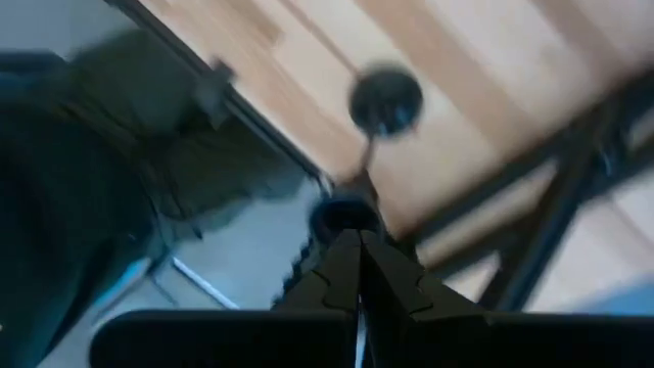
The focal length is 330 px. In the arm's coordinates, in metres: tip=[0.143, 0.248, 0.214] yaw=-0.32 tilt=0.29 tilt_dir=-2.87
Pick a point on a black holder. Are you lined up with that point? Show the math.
Black holder: at (380, 104)
Where the gripper would land: (400, 89)
Error right in the image ≈ -0.016 m
Error up in the image ≈ -0.014 m
Image right, in the arm's axes = (cos(yaw), sin(yaw)) = (cos(-0.32), sin(-0.32)) = (0.949, -0.315)
Image up, in the arm's axes = (-sin(yaw), cos(yaw)) = (0.315, 0.949)
Move = error right * image right + error up * image up = -0.016 * (0.949, -0.315) + (-0.014) * (0.315, 0.949) = (-0.020, -0.008) m
Goal = tip + move = (0.143, 0.248) + (-0.020, -0.008) = (0.123, 0.240) m
Distance to move = sqrt((-0.020)^2 + (-0.008)^2) = 0.022 m
Lined up (within 0.02 m)? 0.022 >= 0.02, so no
